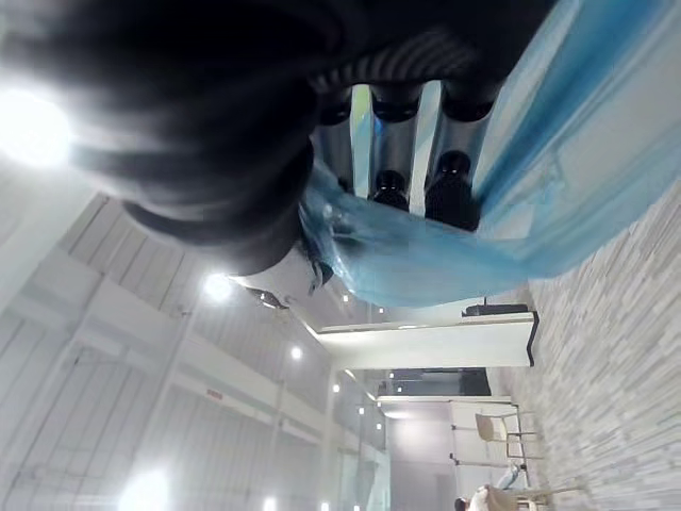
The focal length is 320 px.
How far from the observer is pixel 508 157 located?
11.1cm

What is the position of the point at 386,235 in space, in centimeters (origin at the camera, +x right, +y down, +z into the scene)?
(1.7, -0.9, 10.0)

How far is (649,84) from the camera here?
0.09 m

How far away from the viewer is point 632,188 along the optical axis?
3.05 inches

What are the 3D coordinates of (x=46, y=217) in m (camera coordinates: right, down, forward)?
(-1.487, -0.249, 1.682)

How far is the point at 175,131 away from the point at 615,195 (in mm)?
102

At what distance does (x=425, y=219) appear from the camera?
103mm

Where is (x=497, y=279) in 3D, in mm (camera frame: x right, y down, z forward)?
(60, 5, 117)

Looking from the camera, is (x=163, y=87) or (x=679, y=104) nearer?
(x=163, y=87)

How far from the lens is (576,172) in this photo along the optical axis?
0.10 meters

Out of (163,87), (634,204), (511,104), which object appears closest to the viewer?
(163,87)

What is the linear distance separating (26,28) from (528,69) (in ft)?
0.39

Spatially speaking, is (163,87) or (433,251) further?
(433,251)

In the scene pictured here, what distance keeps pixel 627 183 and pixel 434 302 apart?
6.6 centimetres

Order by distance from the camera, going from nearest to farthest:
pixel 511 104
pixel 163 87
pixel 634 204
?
1. pixel 163 87
2. pixel 634 204
3. pixel 511 104

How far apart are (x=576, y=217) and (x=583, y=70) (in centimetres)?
4.3

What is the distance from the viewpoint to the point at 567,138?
101 millimetres

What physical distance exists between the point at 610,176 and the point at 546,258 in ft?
0.12

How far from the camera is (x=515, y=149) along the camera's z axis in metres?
0.11

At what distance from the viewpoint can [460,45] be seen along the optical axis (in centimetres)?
5.7

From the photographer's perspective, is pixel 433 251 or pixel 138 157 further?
pixel 433 251

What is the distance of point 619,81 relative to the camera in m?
0.09

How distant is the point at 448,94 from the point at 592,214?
0.193 ft
